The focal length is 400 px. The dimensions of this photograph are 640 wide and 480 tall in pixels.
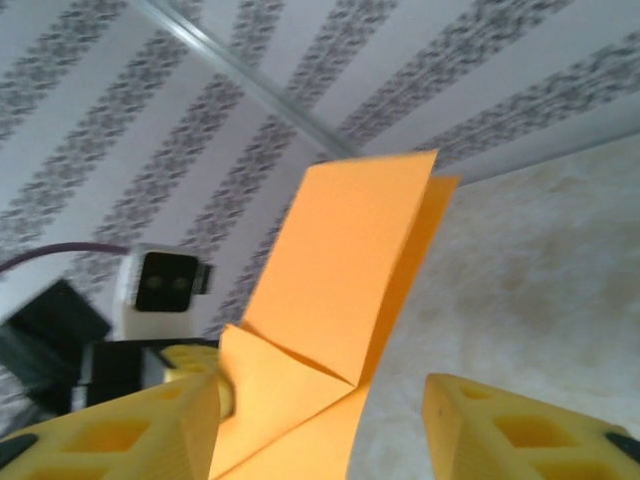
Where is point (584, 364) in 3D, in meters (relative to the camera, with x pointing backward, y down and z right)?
(-0.357, 0.113, 0.242)

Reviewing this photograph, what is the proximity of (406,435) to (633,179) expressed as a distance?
396mm

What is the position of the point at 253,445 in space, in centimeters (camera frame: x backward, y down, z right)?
(-18.1, 9.5, -3.1)

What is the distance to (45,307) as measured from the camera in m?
0.275

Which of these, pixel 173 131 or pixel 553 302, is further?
pixel 173 131

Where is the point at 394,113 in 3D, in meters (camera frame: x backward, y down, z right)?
(-0.718, -0.229, 0.135)

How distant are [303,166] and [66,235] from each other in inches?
18.74

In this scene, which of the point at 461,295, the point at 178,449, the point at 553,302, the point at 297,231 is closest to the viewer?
the point at 178,449

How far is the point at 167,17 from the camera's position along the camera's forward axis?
77.9cm

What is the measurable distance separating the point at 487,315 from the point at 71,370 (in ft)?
1.465

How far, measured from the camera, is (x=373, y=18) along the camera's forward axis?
1.841 ft

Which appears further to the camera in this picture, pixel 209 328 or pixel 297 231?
pixel 209 328

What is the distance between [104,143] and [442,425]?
0.810 m

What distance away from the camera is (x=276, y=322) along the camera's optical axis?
7.52 inches

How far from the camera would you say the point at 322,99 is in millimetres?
797

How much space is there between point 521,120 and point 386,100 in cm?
22.8

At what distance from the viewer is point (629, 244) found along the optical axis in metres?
0.387

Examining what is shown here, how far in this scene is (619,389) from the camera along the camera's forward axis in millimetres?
320

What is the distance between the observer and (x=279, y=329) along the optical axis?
188 millimetres

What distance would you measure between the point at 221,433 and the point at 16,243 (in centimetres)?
67.1

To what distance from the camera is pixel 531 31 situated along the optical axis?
1.500 ft

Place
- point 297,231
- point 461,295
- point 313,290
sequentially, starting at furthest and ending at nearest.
point 461,295, point 297,231, point 313,290

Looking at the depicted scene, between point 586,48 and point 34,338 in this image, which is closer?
point 34,338
